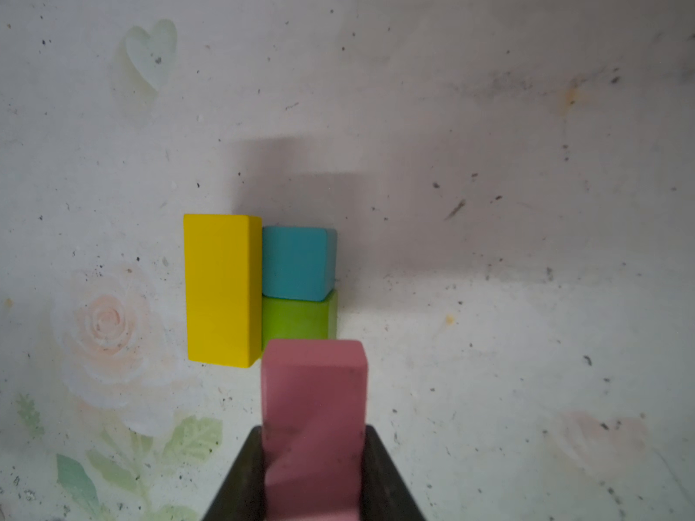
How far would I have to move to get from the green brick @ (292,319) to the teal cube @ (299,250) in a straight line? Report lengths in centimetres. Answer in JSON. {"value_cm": 2.9}
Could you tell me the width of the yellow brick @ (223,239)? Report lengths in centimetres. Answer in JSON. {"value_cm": 3.2}
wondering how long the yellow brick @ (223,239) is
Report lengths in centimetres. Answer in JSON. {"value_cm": 5.9}
